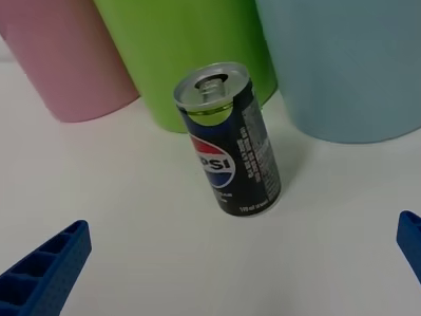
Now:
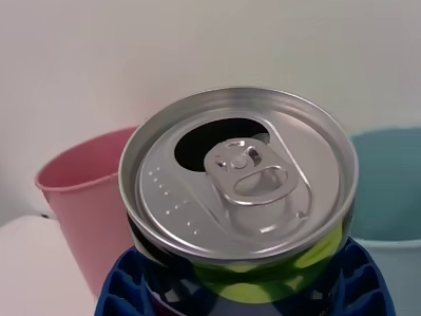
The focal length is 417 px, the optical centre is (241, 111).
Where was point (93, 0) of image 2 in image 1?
out of view
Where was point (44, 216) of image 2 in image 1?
out of view
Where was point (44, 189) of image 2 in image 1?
out of view
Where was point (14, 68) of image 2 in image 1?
out of view
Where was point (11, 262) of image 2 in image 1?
out of view
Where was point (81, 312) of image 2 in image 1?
[26, 116]
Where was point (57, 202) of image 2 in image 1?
out of view
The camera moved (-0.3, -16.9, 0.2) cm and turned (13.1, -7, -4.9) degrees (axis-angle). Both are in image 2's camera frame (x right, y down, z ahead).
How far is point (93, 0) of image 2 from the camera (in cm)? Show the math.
Match in image 1: out of view, so can't triangulate
Depth by eye: about 53.6 cm
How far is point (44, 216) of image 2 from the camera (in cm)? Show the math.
Match in image 1: out of view, so can't triangulate
Depth by eye: about 89.9 cm
